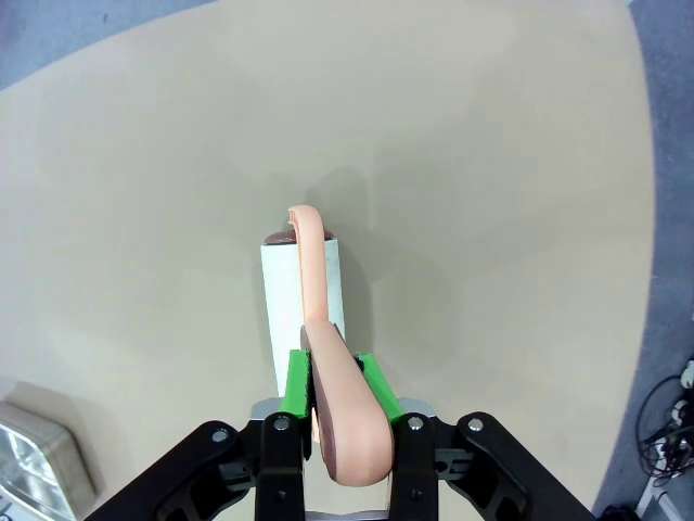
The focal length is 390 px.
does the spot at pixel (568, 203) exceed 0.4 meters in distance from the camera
no
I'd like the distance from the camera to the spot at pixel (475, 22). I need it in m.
approx. 0.206 meters
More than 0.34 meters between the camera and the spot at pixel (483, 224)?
no
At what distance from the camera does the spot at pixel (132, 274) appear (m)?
approx. 0.273 meters
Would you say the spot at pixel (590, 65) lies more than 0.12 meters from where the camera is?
yes
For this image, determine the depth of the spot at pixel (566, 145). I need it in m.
approx. 0.213 meters
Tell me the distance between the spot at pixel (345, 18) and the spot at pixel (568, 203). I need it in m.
approx. 0.185 meters
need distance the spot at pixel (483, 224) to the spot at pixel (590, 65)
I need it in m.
approx. 0.135 meters
